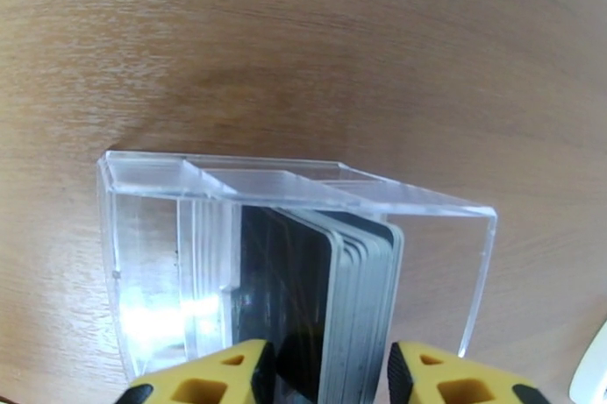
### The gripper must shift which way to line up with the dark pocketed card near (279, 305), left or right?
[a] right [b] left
b

